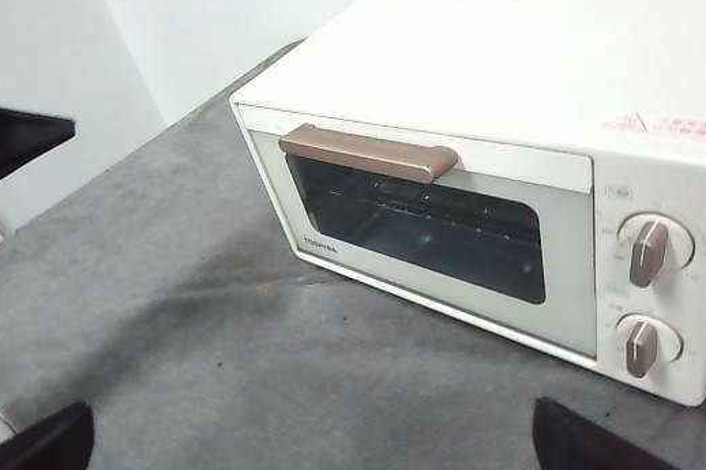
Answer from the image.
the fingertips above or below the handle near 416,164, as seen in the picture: below
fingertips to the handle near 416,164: 0.276 m
